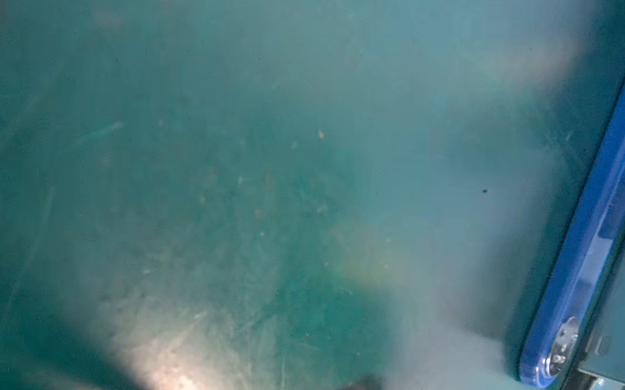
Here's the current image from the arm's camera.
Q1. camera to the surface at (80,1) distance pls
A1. about 61 mm

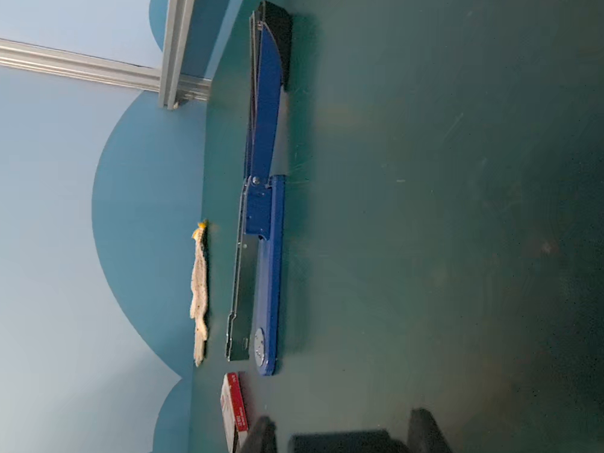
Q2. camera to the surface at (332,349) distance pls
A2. about 233 mm

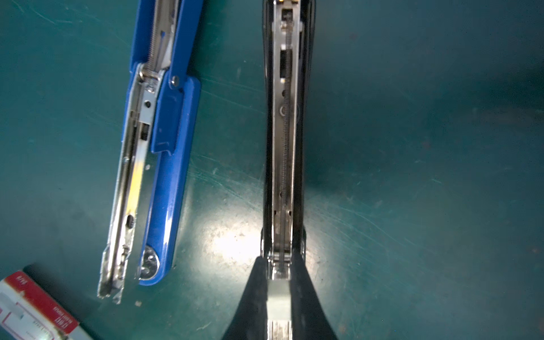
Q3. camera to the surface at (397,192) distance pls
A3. about 128 mm

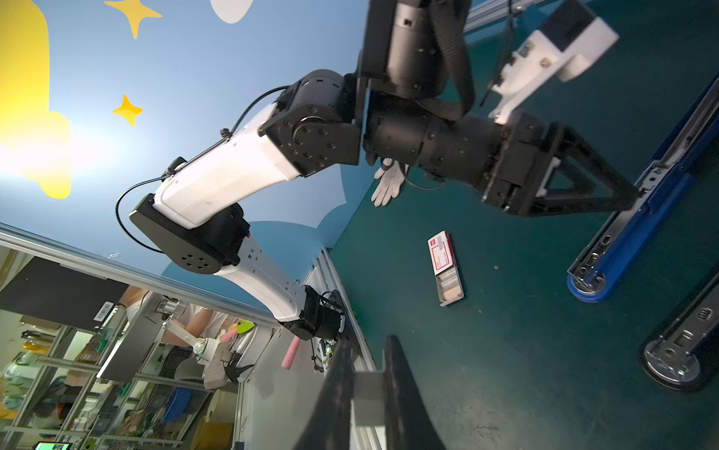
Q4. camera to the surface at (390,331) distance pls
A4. about 488 mm

